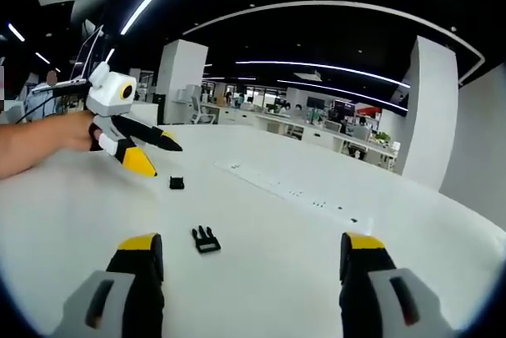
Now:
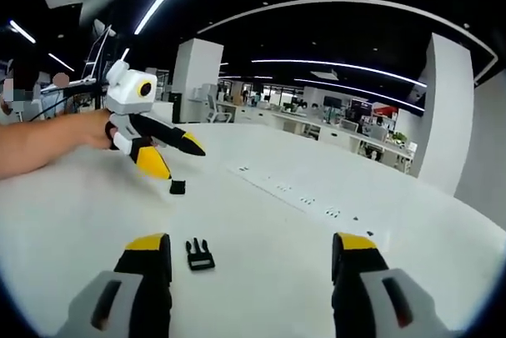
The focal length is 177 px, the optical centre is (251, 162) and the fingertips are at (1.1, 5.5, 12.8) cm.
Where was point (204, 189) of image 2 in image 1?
[200, 184]
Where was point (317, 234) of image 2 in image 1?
[309, 225]
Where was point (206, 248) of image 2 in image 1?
[210, 233]
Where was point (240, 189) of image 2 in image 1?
[233, 185]
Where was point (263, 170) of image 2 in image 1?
[253, 168]
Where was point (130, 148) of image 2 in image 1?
[116, 149]
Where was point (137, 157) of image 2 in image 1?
[123, 157]
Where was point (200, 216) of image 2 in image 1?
[196, 210]
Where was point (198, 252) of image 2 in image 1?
[204, 237]
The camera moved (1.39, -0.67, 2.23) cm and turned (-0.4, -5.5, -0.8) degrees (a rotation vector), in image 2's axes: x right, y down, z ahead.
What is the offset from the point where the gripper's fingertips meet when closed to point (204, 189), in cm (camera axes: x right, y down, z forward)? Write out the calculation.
Same point in image 1: (200, 184)
Lens distortion: small
Corrected for the turn = (200, 184) rotated by (0.4, 5.5, 0.8) degrees = (218, 182)
Disparity in x = 218 - 204 = 14 px
Pixels from centre = 218 - 251 = -33 px
Depth = (focal length × move right - pixels from centre × move ahead) / disparity = (177 × 1.39 - (-33) × 2.23) / 14 = (246.03 - (-73.59)) / 14 = 319.62 / 14 = 22.8 cm
Right of the camera ≈ -6.2 cm
Down from the camera ≈ 3.6 cm
From the fingertips = (right, down, depth) - fingertips = (-6.2, 3.6, 22.8) - (1.1, 5.5, 12.8) = (-7.3, -1.9, 10.0) cm
Is that point where the fingertips would close? no
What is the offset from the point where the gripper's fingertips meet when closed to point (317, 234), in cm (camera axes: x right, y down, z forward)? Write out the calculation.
Same point in image 1: (309, 225)
Lens distortion: too large to triangulate
Depth ≈ 17.6 cm
Right of the camera ≈ 7.3 cm
Down from the camera ≈ 8.0 cm
From the fingertips = (right, down, depth) - fingertips = (7.3, 8.0, 17.6) - (1.1, 5.5, 12.8) = (6.2, 2.5, 4.8) cm
Is that point where the fingertips would close? no
